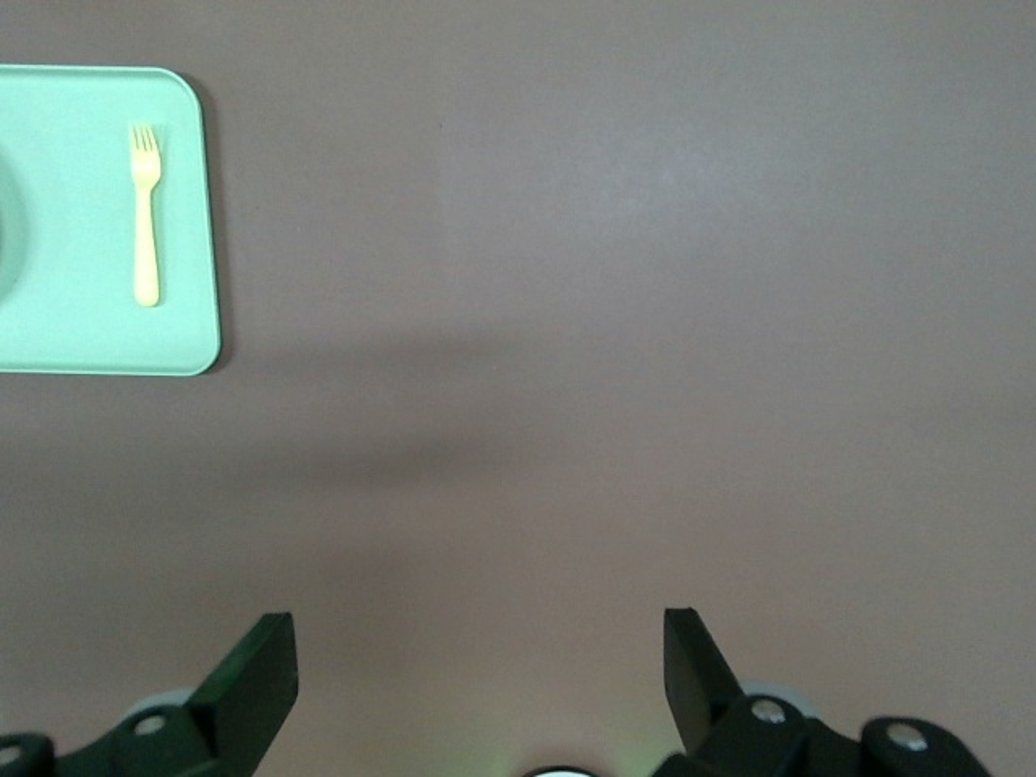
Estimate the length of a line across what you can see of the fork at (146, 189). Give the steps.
Real size ≈ 15.9 cm
Edges: (145, 123), (149, 306)
Size in pixels = √((149 - 145)² + (306 - 123)²) = 183 px
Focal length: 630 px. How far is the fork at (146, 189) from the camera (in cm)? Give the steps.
Depth = focal length × real size / size in pixels = 630 × 15.9 / 183 = 54.7 cm
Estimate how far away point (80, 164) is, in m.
0.551
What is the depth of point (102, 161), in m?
0.549
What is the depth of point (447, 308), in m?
0.572
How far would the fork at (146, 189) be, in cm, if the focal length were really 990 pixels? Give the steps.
Depth = focal length × real size / size in pixels = 990 × 15.9 / 183 = 86.0 cm
